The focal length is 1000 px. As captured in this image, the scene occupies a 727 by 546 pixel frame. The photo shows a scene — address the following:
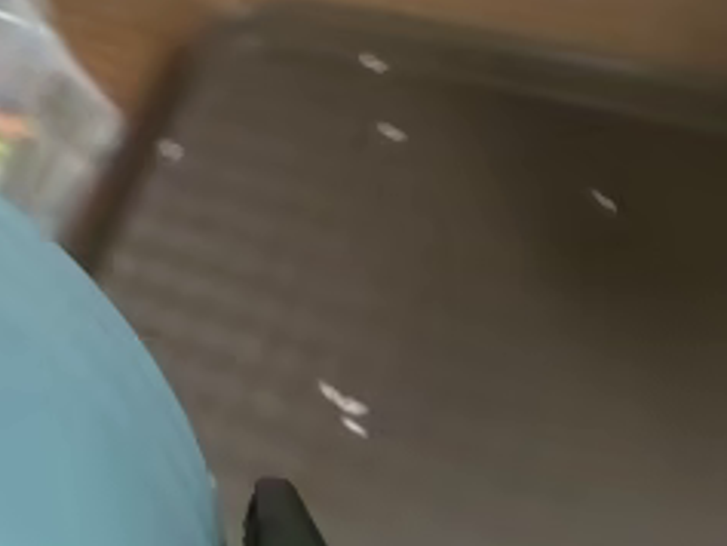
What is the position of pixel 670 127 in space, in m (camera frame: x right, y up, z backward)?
(0.115, 0.056, -0.394)

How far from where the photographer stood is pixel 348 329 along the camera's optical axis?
1.309 ft

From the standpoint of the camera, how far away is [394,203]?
413 mm

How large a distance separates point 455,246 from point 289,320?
0.237 feet

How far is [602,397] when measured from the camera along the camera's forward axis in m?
0.37

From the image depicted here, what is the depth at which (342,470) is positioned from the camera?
380mm

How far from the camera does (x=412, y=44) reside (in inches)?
17.12

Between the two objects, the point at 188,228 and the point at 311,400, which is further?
the point at 188,228

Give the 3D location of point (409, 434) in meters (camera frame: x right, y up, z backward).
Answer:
(0.016, -0.059, -0.378)

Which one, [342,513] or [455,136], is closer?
[342,513]

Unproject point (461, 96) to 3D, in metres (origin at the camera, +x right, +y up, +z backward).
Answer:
(0.040, 0.074, -0.423)

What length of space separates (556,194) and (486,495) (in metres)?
0.12

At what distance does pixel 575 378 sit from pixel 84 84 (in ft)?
0.80

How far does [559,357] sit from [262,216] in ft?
0.45

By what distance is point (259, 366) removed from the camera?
1.322 feet

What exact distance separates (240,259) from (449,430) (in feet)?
0.38

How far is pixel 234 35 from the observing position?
462 mm

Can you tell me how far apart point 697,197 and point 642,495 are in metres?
0.11

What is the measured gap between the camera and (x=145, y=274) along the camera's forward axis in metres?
0.43

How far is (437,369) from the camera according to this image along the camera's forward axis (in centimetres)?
38.4
